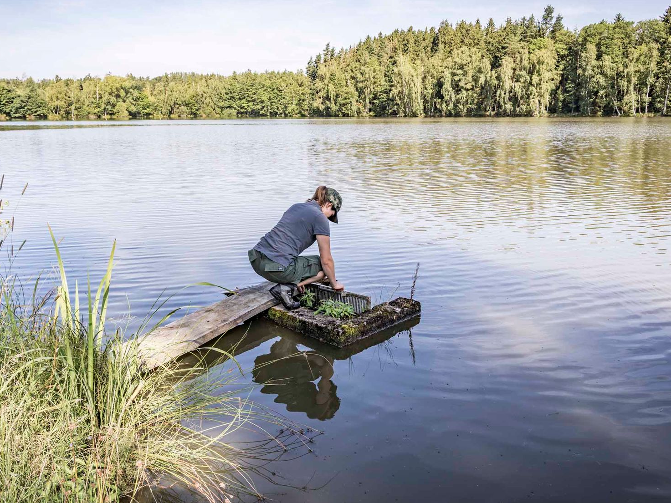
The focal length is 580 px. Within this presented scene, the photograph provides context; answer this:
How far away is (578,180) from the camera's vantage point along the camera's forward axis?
18637 millimetres

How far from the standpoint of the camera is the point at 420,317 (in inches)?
268

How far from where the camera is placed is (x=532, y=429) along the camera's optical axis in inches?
172

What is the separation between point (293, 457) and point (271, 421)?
1.87 ft

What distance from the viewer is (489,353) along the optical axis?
5785mm

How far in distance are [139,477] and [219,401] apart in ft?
3.24

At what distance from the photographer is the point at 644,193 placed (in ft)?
52.1

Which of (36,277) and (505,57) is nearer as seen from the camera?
(36,277)

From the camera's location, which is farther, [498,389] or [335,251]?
[335,251]

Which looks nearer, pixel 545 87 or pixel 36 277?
pixel 36 277

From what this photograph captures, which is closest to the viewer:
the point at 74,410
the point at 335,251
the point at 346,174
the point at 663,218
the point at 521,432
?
the point at 74,410

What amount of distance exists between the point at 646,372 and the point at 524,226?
6.75 m

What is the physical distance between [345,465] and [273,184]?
15.0m

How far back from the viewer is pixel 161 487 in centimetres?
353

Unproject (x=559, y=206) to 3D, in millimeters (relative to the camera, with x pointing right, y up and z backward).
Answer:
(5337, 1076, -14119)

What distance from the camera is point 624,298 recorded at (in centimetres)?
742

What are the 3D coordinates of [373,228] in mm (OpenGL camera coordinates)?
(756, 469, -11763)

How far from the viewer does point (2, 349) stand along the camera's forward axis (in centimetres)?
354

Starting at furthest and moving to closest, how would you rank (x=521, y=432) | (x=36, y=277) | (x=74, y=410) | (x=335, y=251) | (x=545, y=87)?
(x=545, y=87)
(x=335, y=251)
(x=36, y=277)
(x=521, y=432)
(x=74, y=410)

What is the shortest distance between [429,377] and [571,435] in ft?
4.34

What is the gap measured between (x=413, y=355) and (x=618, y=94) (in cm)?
8150

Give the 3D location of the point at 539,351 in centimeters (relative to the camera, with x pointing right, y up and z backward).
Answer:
(201, -99, -584)

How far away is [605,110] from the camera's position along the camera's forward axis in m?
79.3
